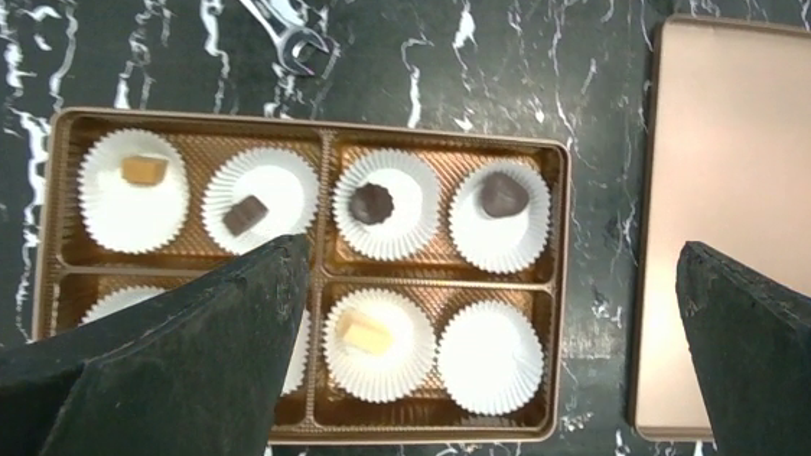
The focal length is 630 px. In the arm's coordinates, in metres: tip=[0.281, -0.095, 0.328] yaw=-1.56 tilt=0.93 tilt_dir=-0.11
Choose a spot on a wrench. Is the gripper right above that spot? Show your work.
Wrench: pixel (296, 41)
Spot straight below the gripper: (428, 222)
Offset right in the picture: about -0.094 m
Offset up in the picture: about 0.128 m
Picture right, in the arm's axes = (cos(yaw), sin(yaw)) = (cos(-1.56), sin(-1.56)) = (0.011, -1.000)
Picture up, in the arm's axes = (-sin(yaw), cos(yaw)) = (1.000, 0.011)
Move = offset right * picture right + offset up * picture up = -0.094 * (0.011, -1.000) + 0.128 * (1.000, 0.011) = (0.127, 0.095) m
New position = tip + move = (0.281, -0.095) + (0.127, 0.095) = (0.408, 0.000) m
Length of the move = sqrt(0.127^2 + 0.095^2) = 0.159 m
Lined up (within 0.02 m)? 0.159 >= 0.02, so no
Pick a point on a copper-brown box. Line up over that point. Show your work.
Copper-brown box: pixel (321, 416)
Spot straight below the gripper: (428, 222)
Offset right in the picture: about -0.068 m
Offset up in the picture: about -0.124 m
Picture right, in the arm's axes = (cos(yaw), sin(yaw)) = (cos(-1.56), sin(-1.56)) = (0.011, -1.000)
Picture up, in the arm's axes = (-sin(yaw), cos(yaw)) = (1.000, 0.011)
Move = offset right * picture right + offset up * picture up = -0.068 * (0.011, -1.000) + (-0.124) * (1.000, 0.011) = (-0.125, 0.067) m
New position = tip + move = (0.281, -0.095) + (-0.125, 0.067) = (0.156, -0.028) m
Length of the move = sqrt((-0.125)^2 + 0.067^2) = 0.142 m
Lined up before moving (within 0.02 m)? 0.142 >= 0.02, so no
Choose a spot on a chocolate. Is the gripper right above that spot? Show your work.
Chocolate: pixel (504, 194)
Spot straight below the gripper: (428, 222)
Offset right in the picture: about 0.053 m
Offset up in the picture: about 0.020 m
Picture right, in the arm's axes = (cos(yaw), sin(yaw)) = (cos(-1.56), sin(-1.56)) = (0.011, -1.000)
Picture up, in the arm's axes = (-sin(yaw), cos(yaw)) = (1.000, 0.011)
Move = offset right * picture right + offset up * picture up = 0.053 * (0.011, -1.000) + 0.020 * (1.000, 0.011) = (0.021, -0.053) m
New position = tip + move = (0.281, -0.095) + (0.021, -0.053) = (0.302, -0.148) m
Length of the move = sqrt(0.021^2 + (-0.053)^2) = 0.057 m
Lined up (within 0.02 m)? 0.057 >= 0.02, so no
